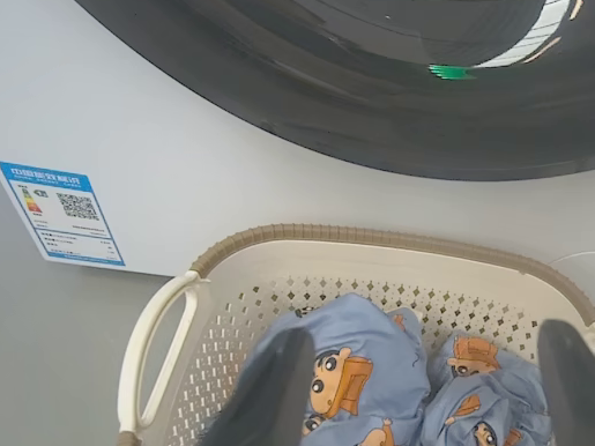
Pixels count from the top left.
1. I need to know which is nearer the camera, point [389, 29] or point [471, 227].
point [389, 29]
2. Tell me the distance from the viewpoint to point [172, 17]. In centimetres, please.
31.3
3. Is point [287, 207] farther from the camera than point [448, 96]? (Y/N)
Y.
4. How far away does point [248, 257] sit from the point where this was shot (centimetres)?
42.1
